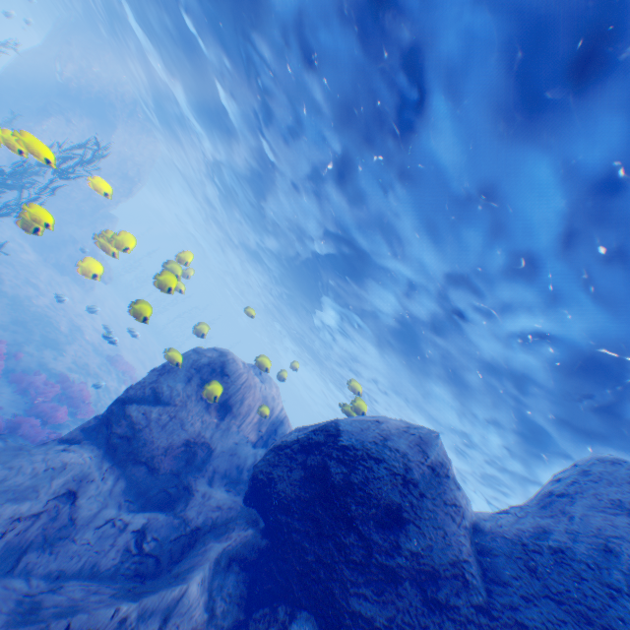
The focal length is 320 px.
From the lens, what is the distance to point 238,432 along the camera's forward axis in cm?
901

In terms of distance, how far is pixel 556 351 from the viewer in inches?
320

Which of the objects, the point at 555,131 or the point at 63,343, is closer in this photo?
the point at 555,131

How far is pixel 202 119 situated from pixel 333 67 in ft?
38.7

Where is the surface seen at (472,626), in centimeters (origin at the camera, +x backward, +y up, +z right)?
(-458, -453, 228)

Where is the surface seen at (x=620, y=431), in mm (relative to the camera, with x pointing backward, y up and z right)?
(-8117, -3006, 7876)

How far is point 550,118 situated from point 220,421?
9639mm

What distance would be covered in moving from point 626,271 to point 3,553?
40.3 feet

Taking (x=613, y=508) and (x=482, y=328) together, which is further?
(x=482, y=328)

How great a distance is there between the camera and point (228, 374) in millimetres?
8891

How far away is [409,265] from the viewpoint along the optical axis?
422 inches

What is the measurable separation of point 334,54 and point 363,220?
4.76m

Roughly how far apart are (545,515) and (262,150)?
1504 cm

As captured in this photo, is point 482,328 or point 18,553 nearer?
point 18,553

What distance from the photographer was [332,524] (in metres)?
5.44

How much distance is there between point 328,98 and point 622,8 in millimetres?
6418

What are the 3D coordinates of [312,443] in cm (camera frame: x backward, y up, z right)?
(-648, -264, -5)

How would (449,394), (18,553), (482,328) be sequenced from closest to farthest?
1. (18,553)
2. (482,328)
3. (449,394)

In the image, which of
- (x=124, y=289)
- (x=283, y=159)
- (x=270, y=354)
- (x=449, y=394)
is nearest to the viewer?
(x=283, y=159)

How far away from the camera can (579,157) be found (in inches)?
207

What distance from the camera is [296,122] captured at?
1068 cm

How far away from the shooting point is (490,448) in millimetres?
14445

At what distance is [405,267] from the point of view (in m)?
11.0
